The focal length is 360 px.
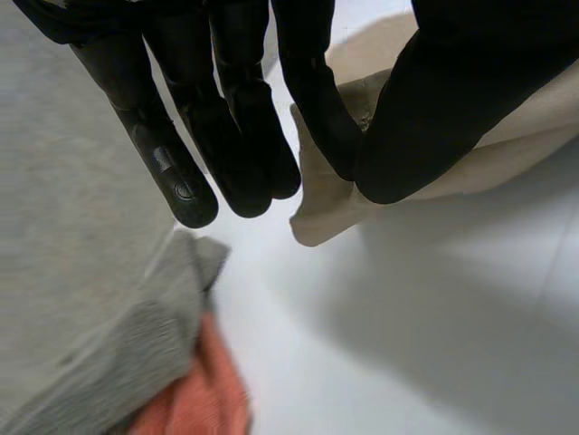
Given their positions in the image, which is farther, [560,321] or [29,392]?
[29,392]

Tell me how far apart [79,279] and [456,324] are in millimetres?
546

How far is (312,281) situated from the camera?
0.25 meters

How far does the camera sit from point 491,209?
18.1 cm

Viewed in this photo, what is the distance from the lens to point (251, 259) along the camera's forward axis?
331mm

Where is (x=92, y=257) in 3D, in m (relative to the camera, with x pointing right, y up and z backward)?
(-0.304, -0.057, -0.542)

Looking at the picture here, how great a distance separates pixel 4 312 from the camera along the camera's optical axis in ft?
1.61

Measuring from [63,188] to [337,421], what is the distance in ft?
1.66

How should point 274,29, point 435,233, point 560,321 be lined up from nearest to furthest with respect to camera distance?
point 560,321
point 435,233
point 274,29

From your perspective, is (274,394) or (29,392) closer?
(274,394)

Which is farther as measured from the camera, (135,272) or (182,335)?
(135,272)

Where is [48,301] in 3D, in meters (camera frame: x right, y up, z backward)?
(-0.356, -0.119, -0.518)

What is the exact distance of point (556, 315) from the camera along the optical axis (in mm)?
138

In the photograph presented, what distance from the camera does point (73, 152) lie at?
20.25 inches

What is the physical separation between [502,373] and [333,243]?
0.14 m

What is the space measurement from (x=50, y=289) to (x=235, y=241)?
0.34m

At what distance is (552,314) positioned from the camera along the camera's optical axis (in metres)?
0.14

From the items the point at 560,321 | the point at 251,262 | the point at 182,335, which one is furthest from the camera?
the point at 251,262

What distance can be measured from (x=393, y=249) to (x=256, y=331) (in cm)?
12.4

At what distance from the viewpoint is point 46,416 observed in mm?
197

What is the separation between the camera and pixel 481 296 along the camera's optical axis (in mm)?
162

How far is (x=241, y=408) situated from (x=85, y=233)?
42.5cm

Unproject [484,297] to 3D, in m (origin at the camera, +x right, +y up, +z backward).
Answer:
(0.089, -0.035, -0.161)
